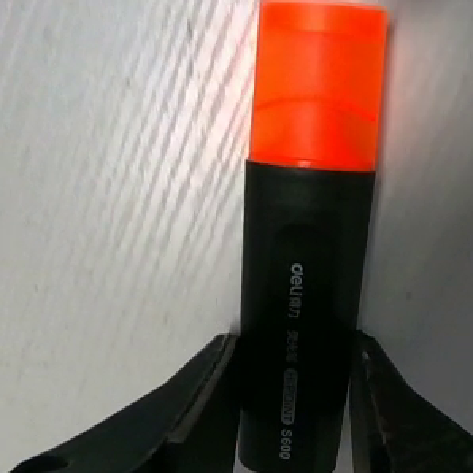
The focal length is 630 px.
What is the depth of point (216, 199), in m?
0.144
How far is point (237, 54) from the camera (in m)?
0.136
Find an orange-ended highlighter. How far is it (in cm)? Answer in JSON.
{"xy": [321, 51], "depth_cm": 11.8}
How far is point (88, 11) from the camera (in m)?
0.136
